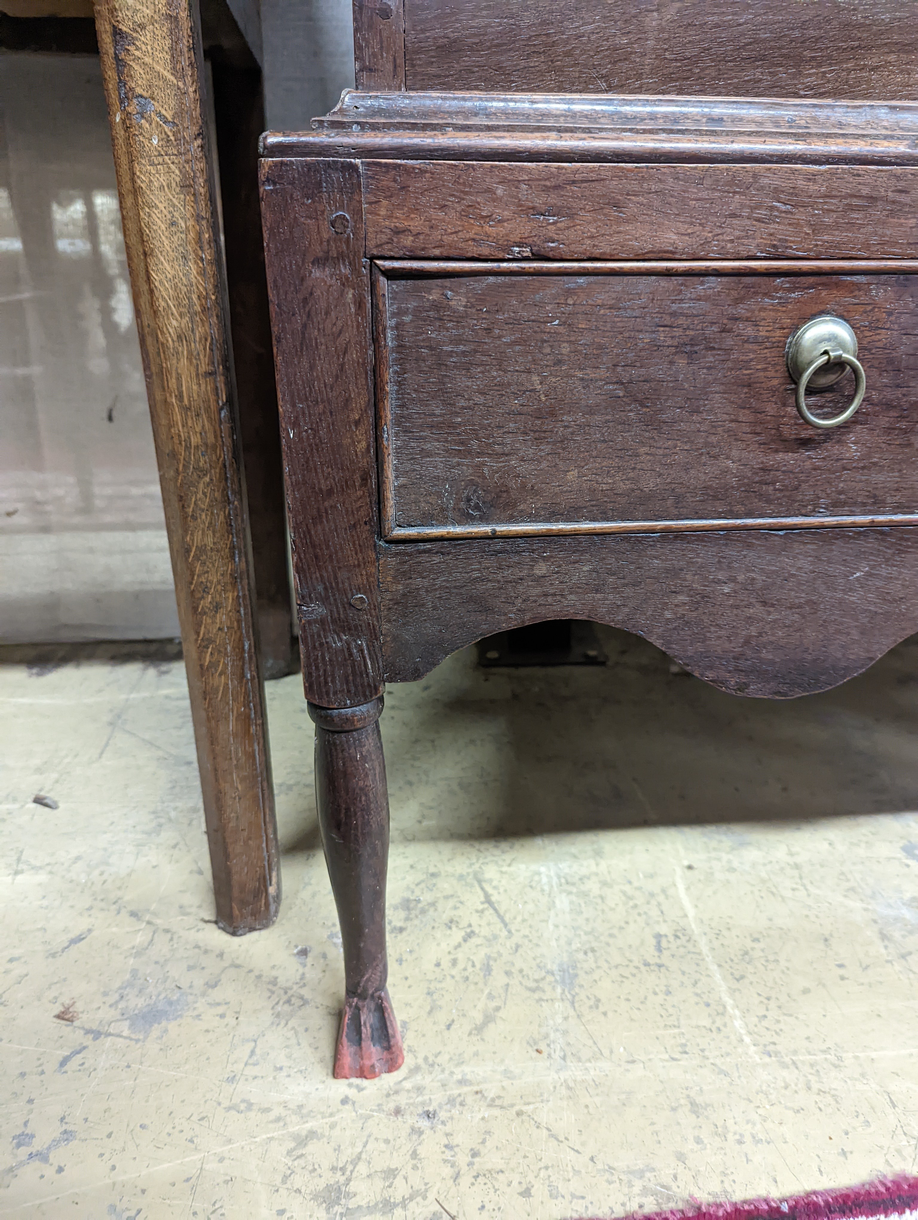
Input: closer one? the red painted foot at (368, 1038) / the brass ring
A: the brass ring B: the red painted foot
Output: A
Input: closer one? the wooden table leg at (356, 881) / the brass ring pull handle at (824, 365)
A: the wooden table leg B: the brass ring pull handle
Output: B
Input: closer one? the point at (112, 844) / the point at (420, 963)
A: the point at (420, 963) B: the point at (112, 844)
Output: A
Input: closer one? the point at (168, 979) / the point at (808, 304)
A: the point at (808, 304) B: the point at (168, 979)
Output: A
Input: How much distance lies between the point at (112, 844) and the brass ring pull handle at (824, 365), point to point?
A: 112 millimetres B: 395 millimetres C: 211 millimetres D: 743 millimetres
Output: D
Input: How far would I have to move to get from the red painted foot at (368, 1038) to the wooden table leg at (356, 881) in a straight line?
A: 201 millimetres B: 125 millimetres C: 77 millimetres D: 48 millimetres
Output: B
